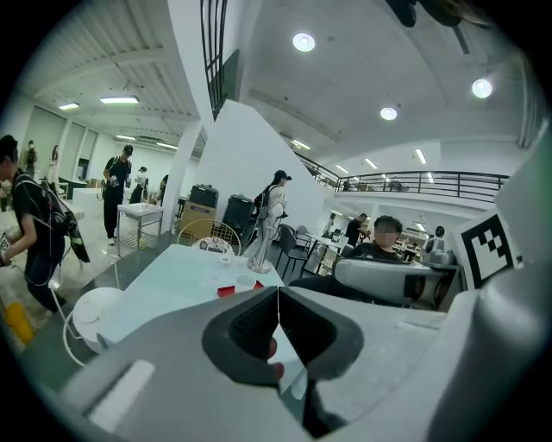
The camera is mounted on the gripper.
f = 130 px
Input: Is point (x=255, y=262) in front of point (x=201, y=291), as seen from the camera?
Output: no
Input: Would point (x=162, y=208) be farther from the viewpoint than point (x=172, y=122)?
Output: no
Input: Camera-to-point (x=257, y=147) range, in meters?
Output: approximately 3.13 m
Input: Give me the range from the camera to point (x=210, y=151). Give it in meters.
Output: approximately 2.77 m
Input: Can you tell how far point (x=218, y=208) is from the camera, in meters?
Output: approximately 2.97 m
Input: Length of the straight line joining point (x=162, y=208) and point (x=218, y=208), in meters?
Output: approximately 1.30 m
